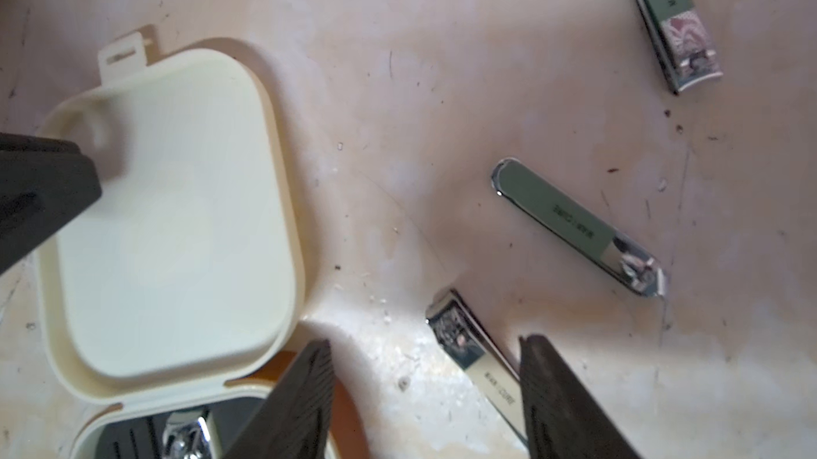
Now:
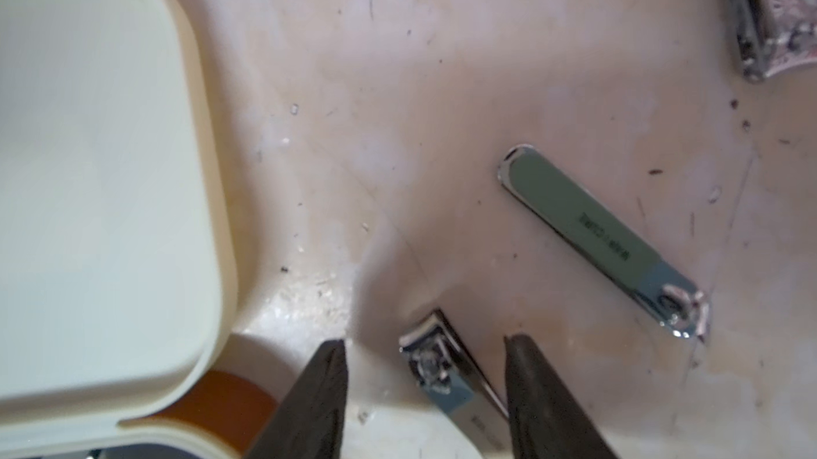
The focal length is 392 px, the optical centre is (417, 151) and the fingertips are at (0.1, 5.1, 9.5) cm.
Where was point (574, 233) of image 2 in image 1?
[551, 220]
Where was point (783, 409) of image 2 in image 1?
[750, 363]
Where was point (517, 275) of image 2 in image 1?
[514, 260]
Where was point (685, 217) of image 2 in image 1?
[642, 204]
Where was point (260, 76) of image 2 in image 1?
[315, 125]
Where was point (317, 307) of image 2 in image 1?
[363, 295]
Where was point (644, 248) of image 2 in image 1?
[606, 228]
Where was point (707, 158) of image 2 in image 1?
[653, 156]
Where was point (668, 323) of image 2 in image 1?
[631, 286]
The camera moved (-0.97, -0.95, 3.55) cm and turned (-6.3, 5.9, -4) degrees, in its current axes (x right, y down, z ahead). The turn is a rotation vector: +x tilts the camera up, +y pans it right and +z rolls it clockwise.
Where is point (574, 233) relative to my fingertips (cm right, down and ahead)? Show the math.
In image 1: (551, 220)
Lens distortion: small
Corrected for the turn = (551, 220) rotated by (6.3, -5.9, 4) degrees = (502, 182)
Disparity in x = 502 - 574 = -72 px
Pixels from centre = 502 - 417 = 85 px
Depth = (focal length * move right - pixels from centre * move ahead) / disparity = (392 * (-0.97) - 85 * 3.55) / (-72) = (-380.24 - 301.75) / (-72) = -681.99 / (-72) = 9.5 cm
Right of the camera ≈ 3.8 cm
Down from the camera ≈ 1.8 cm
From the fingertips = (right, down, depth) - fingertips = (3.8, 1.8, 9.5) - (0.1, 5.1, 9.5) = (3.7, -3.3, 0.0) cm
Is that point where the fingertips would close? no
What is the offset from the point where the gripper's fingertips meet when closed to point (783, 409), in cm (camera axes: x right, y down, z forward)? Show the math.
In image 1: (750, 363)
Lens distortion: small
Corrected for the turn = (750, 363) rotated by (6.3, -5.9, 4) degrees = (660, 316)
Disparity in x = 660 - 783 = -123 px
Pixels from centre = 660 - 417 = 243 px
Depth = (focal length * move right - pixels from centre * move ahead) / disparity = (392 * (-0.97) - 243 * 3.55) / (-123) = (-380.24 - 862.65) / (-123) = -1242.89 / (-123) = 10.1 cm
Right of the camera ≈ 9.5 cm
Down from the camera ≈ 6.2 cm
From the fingertips = (right, down, depth) - fingertips = (9.5, 6.2, 10.1) - (0.1, 5.1, 9.5) = (9.4, 1.1, 0.6) cm
Is that point where the fingertips would close? no
